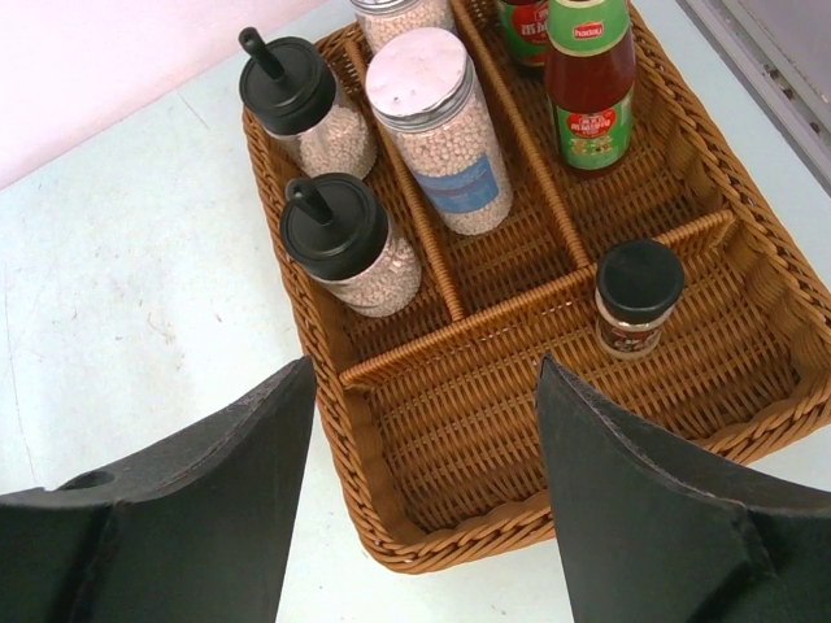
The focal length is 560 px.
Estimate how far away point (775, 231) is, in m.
0.311
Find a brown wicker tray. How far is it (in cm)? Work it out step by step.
Position in the image: (751, 375)
Opposite edges: (303, 345), (747, 175)
Span in pixels = √((747 − 303)² + (345 − 175)²) = 475 px
Actual span ≈ 29.1 cm
Distance = focal length × actual span / span in pixels = 560 × 29.1 / 475 = 34.3 cm
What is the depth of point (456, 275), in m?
0.417
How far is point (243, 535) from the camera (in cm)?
9.1
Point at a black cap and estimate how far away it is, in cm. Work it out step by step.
Position in the image: (640, 273)
Opposite edges: (597, 281), (683, 281)
Span in pixels = 683 − 597 = 86 px
Actual span ≈ 4.0 cm
Distance = focal length × actual span / span in pixels = 560 × 4.0 / 86 = 26.0 cm
